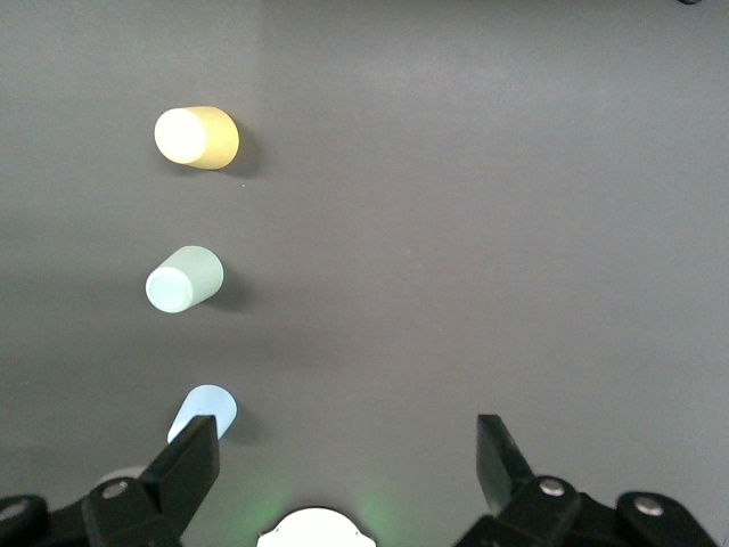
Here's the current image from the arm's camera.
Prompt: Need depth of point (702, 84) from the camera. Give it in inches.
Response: ~21.1 inches

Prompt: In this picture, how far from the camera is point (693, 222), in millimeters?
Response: ~582 millimeters

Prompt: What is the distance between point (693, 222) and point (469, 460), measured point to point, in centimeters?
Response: ~46.2 centimeters

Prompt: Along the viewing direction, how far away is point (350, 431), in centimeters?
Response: ~66.4 centimeters

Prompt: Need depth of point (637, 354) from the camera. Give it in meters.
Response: ~0.633 meters

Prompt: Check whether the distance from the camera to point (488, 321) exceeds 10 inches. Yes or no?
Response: Yes

